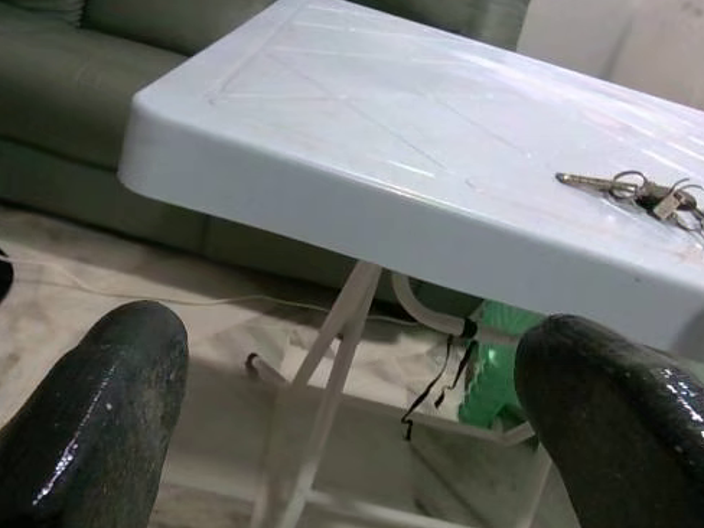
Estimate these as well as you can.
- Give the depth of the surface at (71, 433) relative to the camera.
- 6.0 centimeters
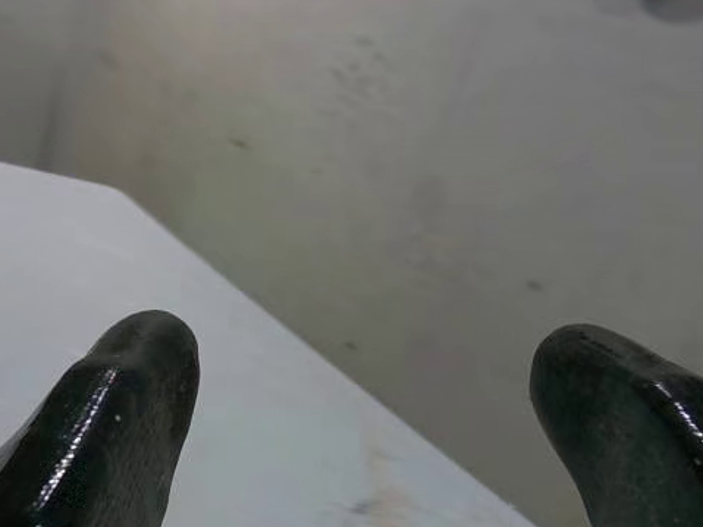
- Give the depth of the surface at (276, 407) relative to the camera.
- 38.5 centimeters
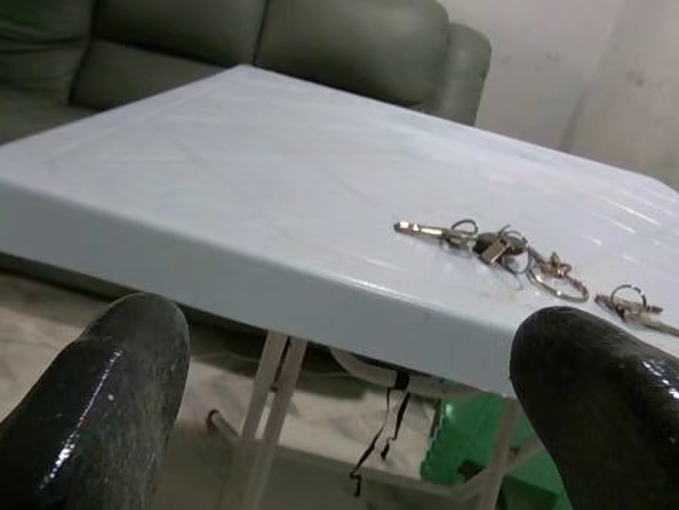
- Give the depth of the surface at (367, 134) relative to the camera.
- 72.2 centimeters
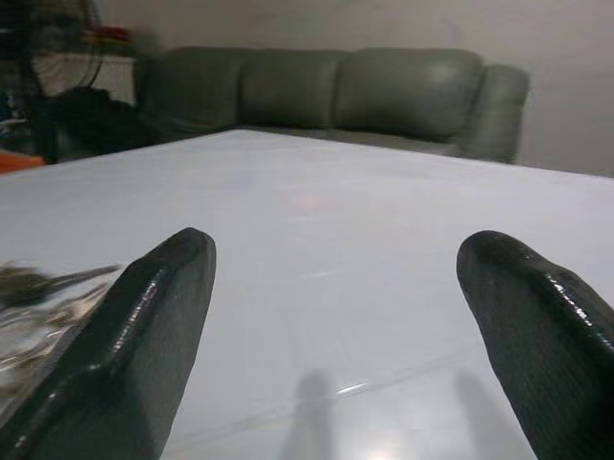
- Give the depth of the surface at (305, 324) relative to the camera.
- 28.3 centimeters
